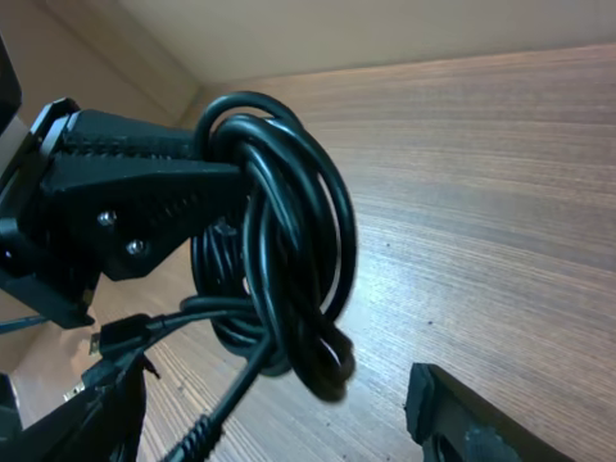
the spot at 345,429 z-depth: 37.6cm
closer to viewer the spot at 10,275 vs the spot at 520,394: The spot at 10,275
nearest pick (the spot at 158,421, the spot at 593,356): The spot at 593,356
